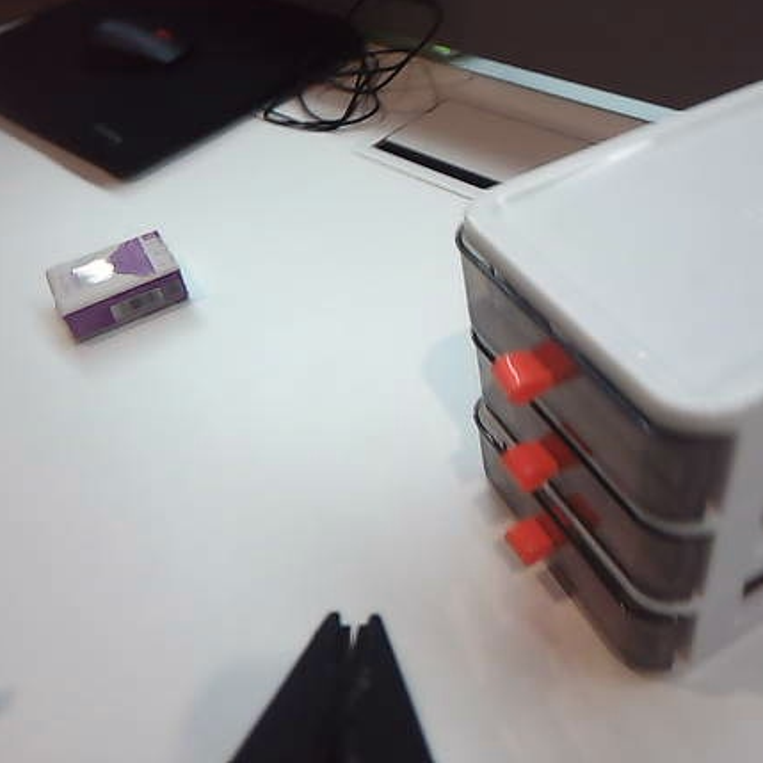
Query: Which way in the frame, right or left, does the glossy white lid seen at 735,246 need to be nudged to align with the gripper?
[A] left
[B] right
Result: [A]
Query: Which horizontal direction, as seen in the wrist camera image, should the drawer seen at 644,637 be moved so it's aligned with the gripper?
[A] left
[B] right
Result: [A]
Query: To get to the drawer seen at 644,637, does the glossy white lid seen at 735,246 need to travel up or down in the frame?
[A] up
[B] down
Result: [B]
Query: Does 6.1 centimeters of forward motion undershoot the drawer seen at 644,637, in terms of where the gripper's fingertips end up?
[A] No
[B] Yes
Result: [B]
